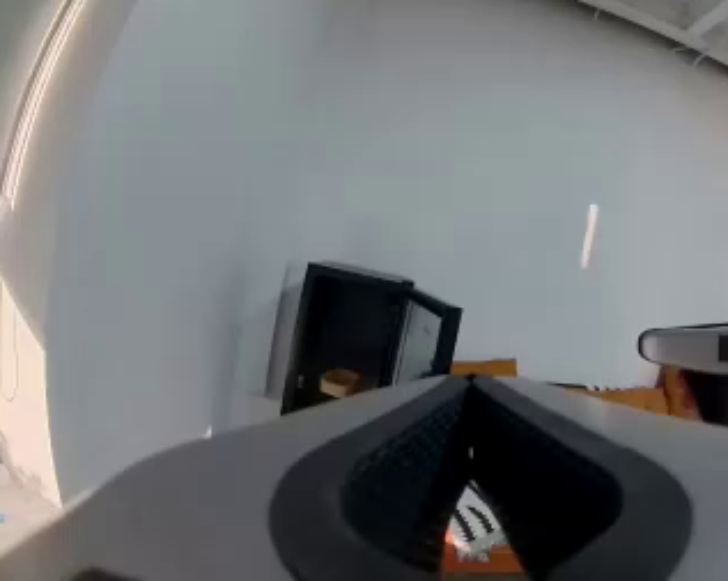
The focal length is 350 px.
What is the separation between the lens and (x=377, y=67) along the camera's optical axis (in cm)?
148.3

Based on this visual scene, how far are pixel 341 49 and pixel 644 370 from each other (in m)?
2.320

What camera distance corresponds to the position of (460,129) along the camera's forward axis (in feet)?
4.823

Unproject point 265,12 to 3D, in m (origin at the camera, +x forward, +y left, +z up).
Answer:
(0.982, 0.402, 0.920)

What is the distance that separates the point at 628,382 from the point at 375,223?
5.067ft

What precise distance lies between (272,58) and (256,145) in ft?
1.123

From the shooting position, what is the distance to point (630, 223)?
1404mm

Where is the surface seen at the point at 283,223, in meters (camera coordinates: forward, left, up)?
(1.555, 0.362, 0.285)

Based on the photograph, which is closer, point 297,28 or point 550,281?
point 297,28

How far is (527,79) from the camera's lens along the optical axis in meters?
1.391

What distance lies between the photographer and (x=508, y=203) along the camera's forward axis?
1482 millimetres

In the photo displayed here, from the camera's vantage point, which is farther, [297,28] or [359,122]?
[359,122]

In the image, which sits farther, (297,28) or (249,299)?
(249,299)

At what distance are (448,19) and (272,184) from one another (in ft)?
4.068

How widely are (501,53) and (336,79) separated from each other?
0.866 meters

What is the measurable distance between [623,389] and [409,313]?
129.2 cm

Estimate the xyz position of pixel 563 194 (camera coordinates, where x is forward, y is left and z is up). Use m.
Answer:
(1.438, -0.957, 0.447)

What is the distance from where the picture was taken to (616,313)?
1.468m

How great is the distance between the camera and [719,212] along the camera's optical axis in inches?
51.25

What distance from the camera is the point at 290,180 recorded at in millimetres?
1551

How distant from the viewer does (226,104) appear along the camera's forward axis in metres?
1.026
